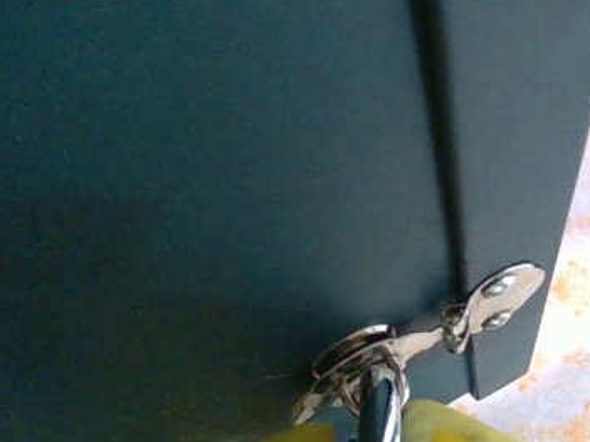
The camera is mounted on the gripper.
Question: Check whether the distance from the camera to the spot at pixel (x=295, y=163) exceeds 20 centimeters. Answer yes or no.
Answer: No.

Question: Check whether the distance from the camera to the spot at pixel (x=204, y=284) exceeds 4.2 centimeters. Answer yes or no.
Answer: Yes.

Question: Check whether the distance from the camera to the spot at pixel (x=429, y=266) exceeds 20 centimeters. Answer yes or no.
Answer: No.

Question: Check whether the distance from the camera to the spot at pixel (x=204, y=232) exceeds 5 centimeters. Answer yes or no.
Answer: Yes.

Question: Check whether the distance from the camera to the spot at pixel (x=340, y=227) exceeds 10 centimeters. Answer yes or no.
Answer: No.

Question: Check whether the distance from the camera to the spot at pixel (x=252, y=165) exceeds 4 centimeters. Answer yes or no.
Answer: Yes.

